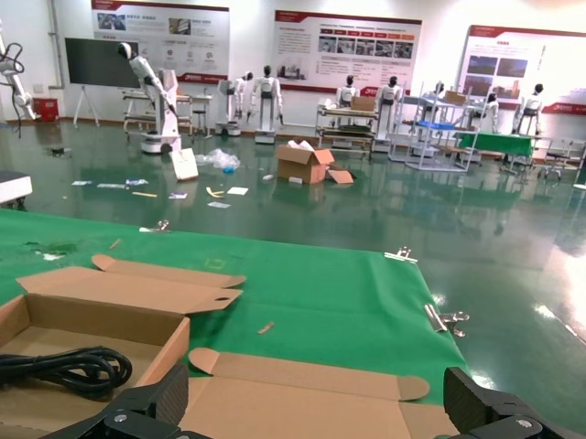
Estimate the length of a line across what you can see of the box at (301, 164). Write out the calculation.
True span ≈ 61.9 cm
Edges: (277, 162), (326, 167)
Span in pixels = √((326 − 277)² + (167 − 162)²) = 49 px
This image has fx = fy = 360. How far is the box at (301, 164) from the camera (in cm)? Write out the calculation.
Depth = focal length × true span ÷ span in pixels = 360 × 61.9 ÷ 49 = 454.8 cm
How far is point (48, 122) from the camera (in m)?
6.838
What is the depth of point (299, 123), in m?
6.260
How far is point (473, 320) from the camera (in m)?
2.018
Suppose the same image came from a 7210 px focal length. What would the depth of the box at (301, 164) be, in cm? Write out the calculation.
Depth = focal length × true span ÷ span in pixels = 7210 × 61.9 ÷ 49 = 9108.1 cm
